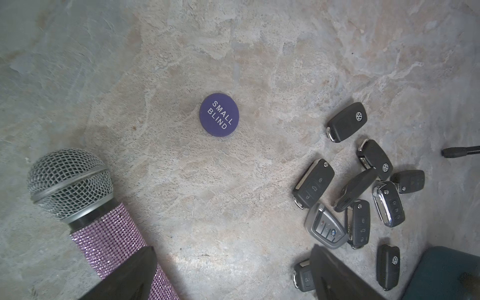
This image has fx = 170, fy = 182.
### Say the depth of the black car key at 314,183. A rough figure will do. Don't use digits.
Twenty-two centimetres.

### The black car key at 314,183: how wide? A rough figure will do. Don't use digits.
Three centimetres.

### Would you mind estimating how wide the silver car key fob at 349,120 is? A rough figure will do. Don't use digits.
Three centimetres.

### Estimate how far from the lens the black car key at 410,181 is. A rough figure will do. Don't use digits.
Twenty-seven centimetres.

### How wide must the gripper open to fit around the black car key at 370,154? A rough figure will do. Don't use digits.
Four centimetres.

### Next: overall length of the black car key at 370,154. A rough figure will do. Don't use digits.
Seven centimetres.

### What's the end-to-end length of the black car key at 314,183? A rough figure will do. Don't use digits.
Seven centimetres.

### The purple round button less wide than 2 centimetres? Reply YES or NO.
NO.

